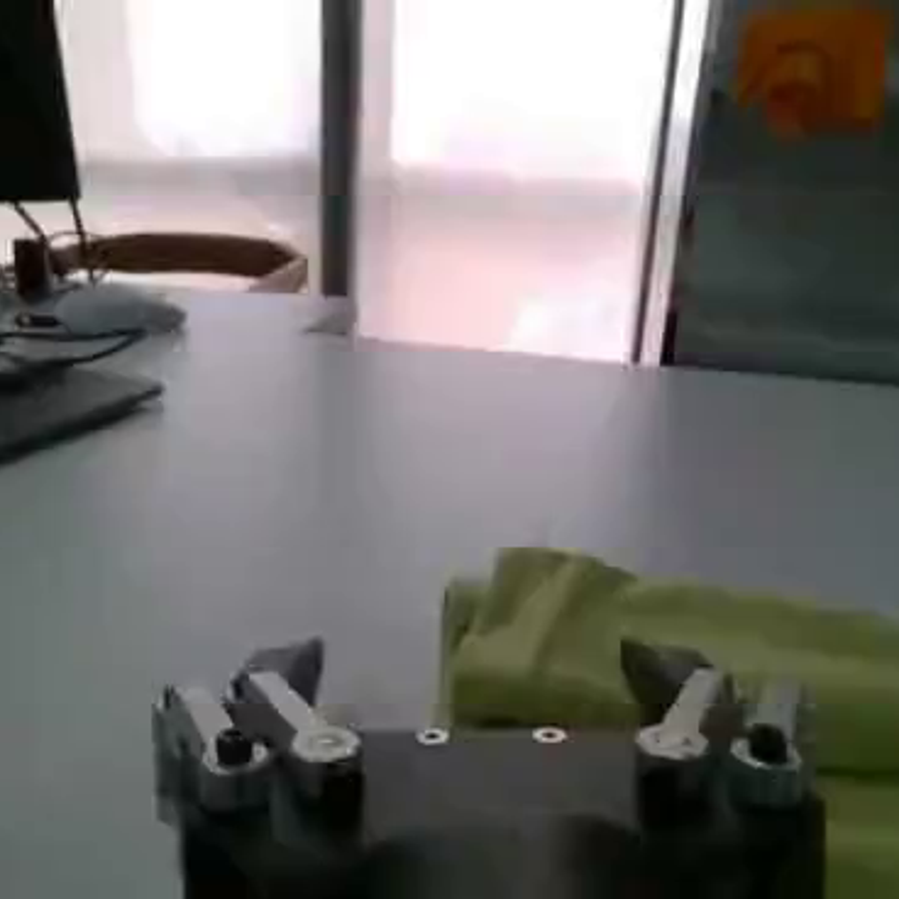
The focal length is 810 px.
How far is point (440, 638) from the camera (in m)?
0.258
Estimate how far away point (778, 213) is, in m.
1.446
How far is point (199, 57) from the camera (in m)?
1.827
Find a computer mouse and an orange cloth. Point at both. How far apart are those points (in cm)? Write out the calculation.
Computer mouse: pixel (101, 306), depth: about 68.0 cm
Orange cloth: pixel (812, 52), depth: about 102.2 cm
Offset in the image plane: about 86.1 cm
Depth offset = 102.2 - 68.0 = 34.2 cm
Total distance = sqrt(offset in the image plane^2 + depth offset^2) = sqrt(86.1^2 + 34.2^2) = 92.6 cm
